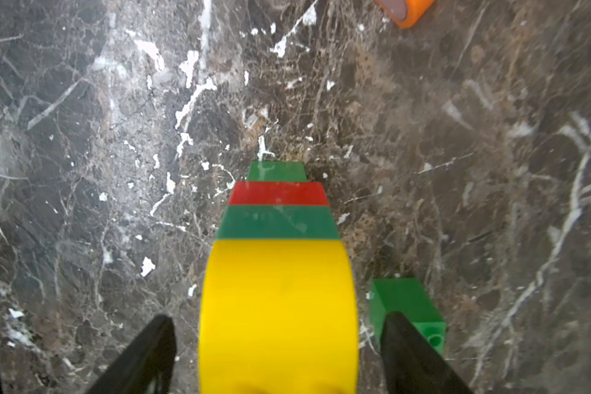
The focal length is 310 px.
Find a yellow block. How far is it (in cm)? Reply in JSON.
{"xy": [278, 357], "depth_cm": 6.1}
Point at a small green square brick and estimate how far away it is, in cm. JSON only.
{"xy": [397, 294], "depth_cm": 19.6}
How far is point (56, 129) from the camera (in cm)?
18.5
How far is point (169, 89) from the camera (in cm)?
17.9
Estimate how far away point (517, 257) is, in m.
0.208
